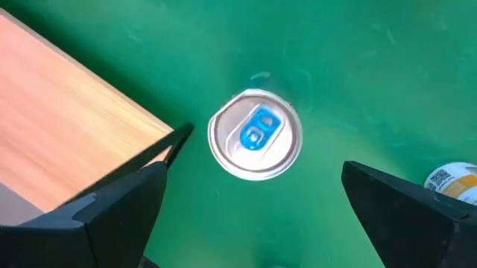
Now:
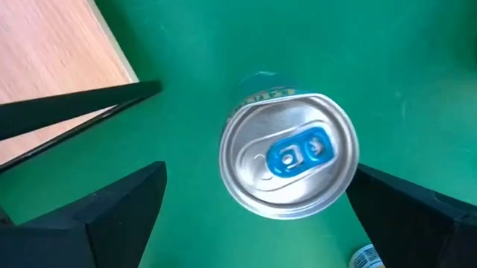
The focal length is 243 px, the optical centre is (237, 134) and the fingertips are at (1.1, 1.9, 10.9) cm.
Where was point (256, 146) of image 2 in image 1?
[232, 138]
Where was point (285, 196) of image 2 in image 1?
[273, 160]
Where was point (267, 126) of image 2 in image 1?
[232, 123]
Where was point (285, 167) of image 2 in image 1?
[255, 142]
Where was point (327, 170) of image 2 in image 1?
[290, 131]
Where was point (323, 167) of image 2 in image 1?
[279, 131]
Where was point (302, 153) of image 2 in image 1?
[260, 129]
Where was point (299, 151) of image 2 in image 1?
[258, 129]
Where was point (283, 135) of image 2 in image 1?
[243, 123]
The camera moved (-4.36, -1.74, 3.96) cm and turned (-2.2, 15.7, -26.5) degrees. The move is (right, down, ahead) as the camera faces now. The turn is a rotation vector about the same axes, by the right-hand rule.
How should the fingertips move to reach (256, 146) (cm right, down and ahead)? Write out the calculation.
Same point in image 1: (232, 138)
Lens distortion: small
Corrected for the turn = (232, 138) rotated by (2.2, -15.7, 26.5) degrees = (167, 110)
Disparity in x = 167 - 256 = -89 px
Pixels from centre = 167 - 237 = -70 px
Depth = (focal length · move right - pixels from centre · move ahead) / disparity = (243 · (-4.36) - (-70) · 3.96) / (-89) = (-1059.48 - (-277.2)) / (-89) = -782.28 / (-89) = 8.8 cm
Right of the camera = (x - centre x) · depth / focal length = (256 - 237) · 8.8 / 243 = 0.7 cm
Down from the camera = (y - centre y) · depth / focal length = (146 - 134) · 8.8 / 243 = 0.4 cm
From the fingertips = (right, down, depth) - fingertips = (0.7, 0.4, 8.8) - (1.1, 1.9, 10.9) = (-0.4, -1.5, -2.1) cm
Would closing now pinch that exact spot? no
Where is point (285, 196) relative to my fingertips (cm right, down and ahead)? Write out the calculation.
Same point in image 1: (273, 160)
Lens distortion: small
Corrected for the turn = (273, 160) rotated by (2.2, -15.7, 26.5) degrees = (195, 149)
Disparity in x = 195 - 285 = -90 px
Pixels from centre = 195 - 237 = -42 px
Depth = (focal length · move right - pixels from centre · move ahead) / disparity = (243 · (-4.36) - (-42) · 3.96) / (-90) = (-1059.48 - (-166.32)) / (-90) = -893.16 / (-90) = 9.9 cm
Right of the camera = (x - centre x) · depth / focal length = (285 - 237) · 9.9 / 243 = 2.0 cm
Down from the camera = (y - centre y) · depth / focal length = (196 - 134) · 9.9 / 243 = 2.5 cm
From the fingertips = (right, down, depth) - fingertips = (2.0, 2.5, 9.9) - (1.1, 1.9, 10.9) = (0.9, 0.6, -1.0) cm
Would closing now pinch that exact spot? yes
